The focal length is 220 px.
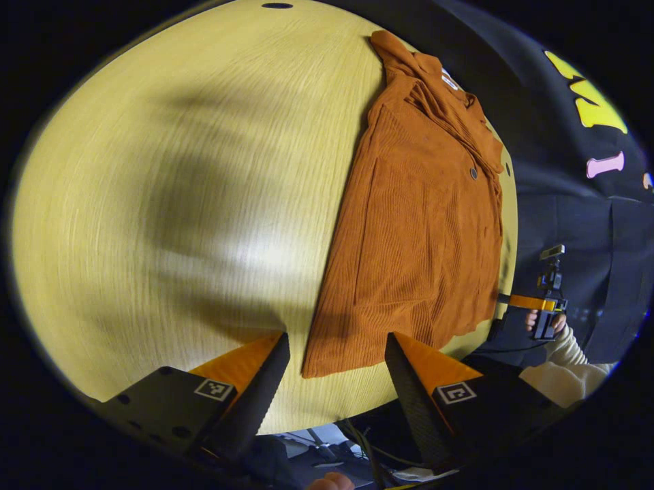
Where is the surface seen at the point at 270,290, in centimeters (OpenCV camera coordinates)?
(-3.9, 3.5, 14.2)

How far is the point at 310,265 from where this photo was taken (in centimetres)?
15.6

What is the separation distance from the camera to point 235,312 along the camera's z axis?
130 millimetres

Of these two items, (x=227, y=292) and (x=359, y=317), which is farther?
(x=359, y=317)

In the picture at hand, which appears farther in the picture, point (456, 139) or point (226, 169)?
point (456, 139)

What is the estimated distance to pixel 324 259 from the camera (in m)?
0.162

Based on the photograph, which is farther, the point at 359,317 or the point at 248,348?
the point at 359,317

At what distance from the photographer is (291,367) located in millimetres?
154

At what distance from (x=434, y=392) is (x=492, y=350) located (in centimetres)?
81.4

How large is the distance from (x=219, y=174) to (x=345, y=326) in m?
0.160

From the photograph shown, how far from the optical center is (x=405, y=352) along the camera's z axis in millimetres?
104

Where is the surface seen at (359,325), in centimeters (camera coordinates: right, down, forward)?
(2.7, 7.8, 17.2)

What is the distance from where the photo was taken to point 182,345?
0.359 ft

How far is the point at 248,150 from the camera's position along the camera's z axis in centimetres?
12.5

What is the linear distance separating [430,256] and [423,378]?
6.64 inches

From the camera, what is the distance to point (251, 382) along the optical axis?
74mm

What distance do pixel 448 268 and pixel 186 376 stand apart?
290 millimetres
